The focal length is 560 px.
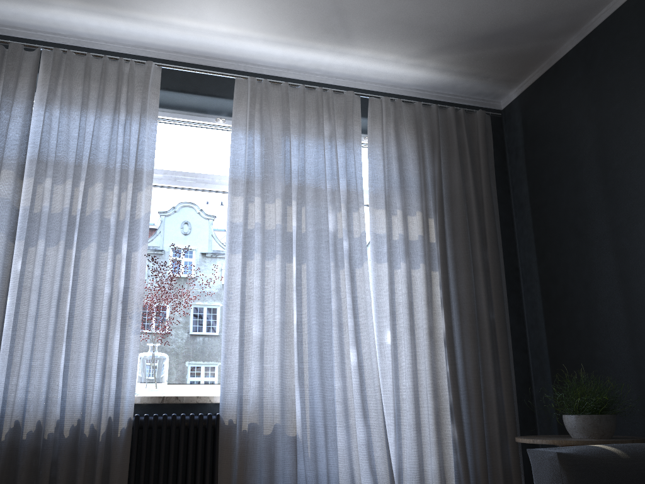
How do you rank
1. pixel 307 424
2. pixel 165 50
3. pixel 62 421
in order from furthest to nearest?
1. pixel 165 50
2. pixel 307 424
3. pixel 62 421

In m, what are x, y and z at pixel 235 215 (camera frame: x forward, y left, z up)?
(3.27, 0.51, 0.21)

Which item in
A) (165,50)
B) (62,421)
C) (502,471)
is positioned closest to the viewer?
(62,421)

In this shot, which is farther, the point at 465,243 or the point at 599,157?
the point at 465,243

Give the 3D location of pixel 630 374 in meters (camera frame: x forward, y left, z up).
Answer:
(2.95, -1.62, -0.65)

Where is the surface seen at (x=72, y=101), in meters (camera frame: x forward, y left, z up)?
(3.19, 1.43, 0.85)

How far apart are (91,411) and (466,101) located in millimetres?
3256

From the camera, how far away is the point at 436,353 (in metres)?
3.35

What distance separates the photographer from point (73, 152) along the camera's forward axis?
312 cm

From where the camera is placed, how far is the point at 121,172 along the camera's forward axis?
3.10 meters

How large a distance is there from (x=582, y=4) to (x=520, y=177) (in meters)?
1.18

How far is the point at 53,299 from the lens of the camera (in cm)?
289

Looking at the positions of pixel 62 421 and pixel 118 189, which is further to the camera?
pixel 118 189

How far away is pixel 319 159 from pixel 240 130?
514mm

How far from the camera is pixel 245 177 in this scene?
3312 mm

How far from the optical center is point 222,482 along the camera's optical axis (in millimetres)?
2871

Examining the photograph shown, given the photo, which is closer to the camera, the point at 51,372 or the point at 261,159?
the point at 51,372

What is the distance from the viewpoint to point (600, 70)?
10.8ft

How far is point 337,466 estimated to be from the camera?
2.98 m

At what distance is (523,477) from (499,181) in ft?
6.57

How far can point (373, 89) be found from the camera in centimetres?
398

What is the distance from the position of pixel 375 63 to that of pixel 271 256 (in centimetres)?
155

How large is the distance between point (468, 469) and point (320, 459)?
87 centimetres
